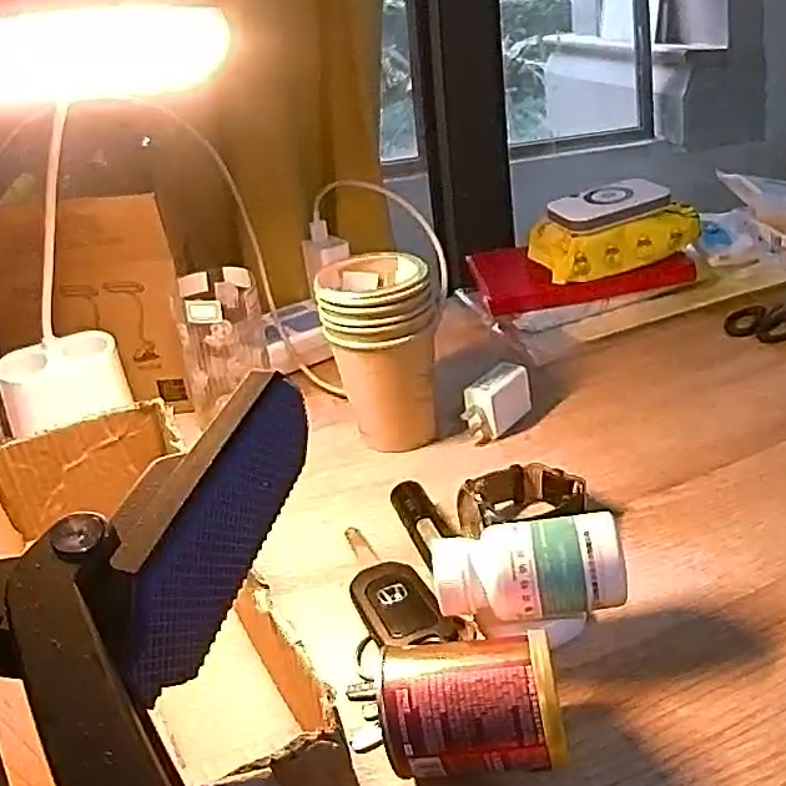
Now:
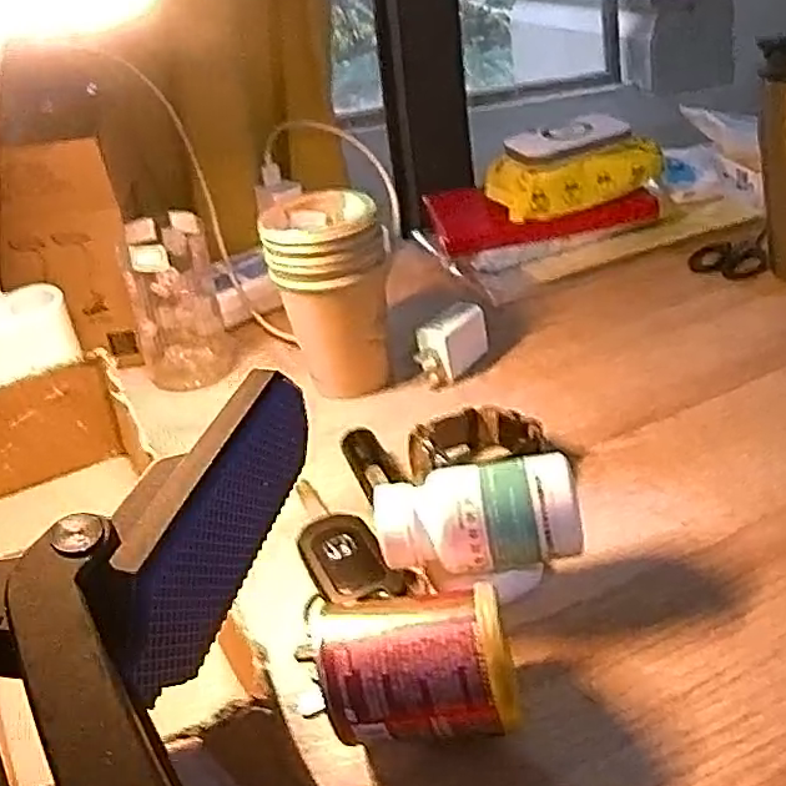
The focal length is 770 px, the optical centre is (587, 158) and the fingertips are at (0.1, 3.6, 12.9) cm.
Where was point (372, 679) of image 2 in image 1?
[430, 717]
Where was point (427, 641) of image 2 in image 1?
[483, 682]
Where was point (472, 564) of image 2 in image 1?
[522, 613]
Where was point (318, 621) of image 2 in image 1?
[376, 663]
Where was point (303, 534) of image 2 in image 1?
[355, 580]
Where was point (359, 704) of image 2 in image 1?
[417, 740]
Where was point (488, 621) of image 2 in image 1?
[541, 665]
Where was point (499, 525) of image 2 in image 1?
[549, 577]
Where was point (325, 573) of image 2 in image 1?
[378, 618]
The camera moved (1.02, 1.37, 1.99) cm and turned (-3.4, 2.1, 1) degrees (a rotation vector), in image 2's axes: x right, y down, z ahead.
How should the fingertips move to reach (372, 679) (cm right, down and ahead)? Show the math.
Match in image 1: (430, 717)
Lens distortion: too large to triangulate
Depth by eye ≈ 19.0 cm
Right of the camera ≈ -6.6 cm
Down from the camera ≈ 16.0 cm
Offset = (right, down, depth) - fingertips = (-6.6, 16.0, 19.0) - (0.1, 3.6, 12.9) = (-6.7, 12.4, 6.1) cm
Between the fingers? no
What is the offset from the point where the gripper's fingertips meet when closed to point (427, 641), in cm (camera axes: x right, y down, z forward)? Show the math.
Match in image 1: (483, 682)
Lens distortion: too large to triangulate
Depth by eye ≈ 20.1 cm
Right of the camera ≈ -5.0 cm
Down from the camera ≈ 15.0 cm
Offset = (right, down, depth) - fingertips = (-5.0, 15.0, 20.1) - (0.1, 3.6, 12.9) = (-5.1, 11.4, 7.2) cm
Between the fingers? no
